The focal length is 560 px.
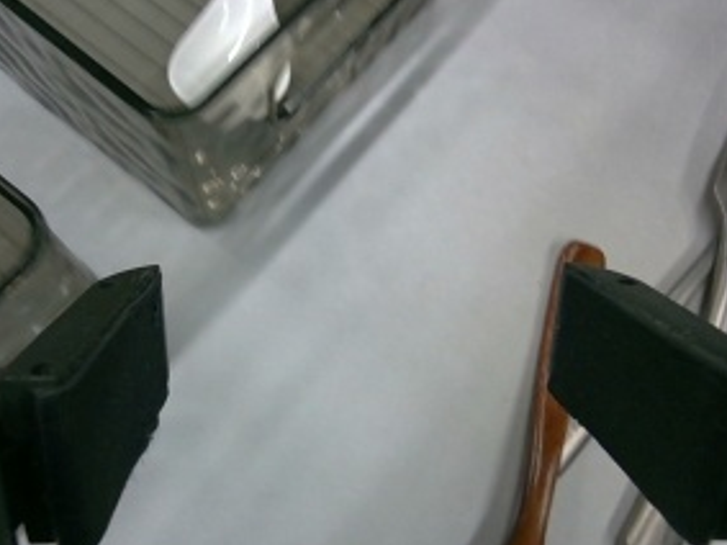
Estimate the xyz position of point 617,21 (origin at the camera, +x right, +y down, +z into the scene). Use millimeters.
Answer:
(111, -110, 251)

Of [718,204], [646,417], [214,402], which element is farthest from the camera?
[718,204]

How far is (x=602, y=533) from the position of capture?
0.624 feet

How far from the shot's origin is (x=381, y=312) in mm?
199

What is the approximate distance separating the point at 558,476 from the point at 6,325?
0.550 ft

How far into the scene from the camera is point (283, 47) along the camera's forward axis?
5.58 inches

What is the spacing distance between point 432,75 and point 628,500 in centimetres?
17.1

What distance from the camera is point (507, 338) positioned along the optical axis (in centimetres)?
20.4

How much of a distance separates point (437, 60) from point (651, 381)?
0.605 feet

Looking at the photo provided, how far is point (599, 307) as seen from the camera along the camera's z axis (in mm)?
88

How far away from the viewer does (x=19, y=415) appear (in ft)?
0.20

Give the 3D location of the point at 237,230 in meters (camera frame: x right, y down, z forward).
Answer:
(-0.046, -0.015, 0.199)

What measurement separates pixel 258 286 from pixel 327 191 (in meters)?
0.04

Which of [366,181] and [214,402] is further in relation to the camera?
[366,181]

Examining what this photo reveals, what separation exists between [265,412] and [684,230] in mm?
174

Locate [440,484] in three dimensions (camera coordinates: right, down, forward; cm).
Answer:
(2.5, 6.9, 18.6)

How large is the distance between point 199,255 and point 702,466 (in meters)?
0.16

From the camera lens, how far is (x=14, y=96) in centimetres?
20.0

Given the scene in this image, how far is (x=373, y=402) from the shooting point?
0.624 feet

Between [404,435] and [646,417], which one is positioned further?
[404,435]

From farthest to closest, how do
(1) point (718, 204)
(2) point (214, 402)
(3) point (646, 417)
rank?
(1) point (718, 204) → (2) point (214, 402) → (3) point (646, 417)

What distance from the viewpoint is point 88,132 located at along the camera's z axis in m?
0.19

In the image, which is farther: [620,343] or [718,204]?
[718,204]
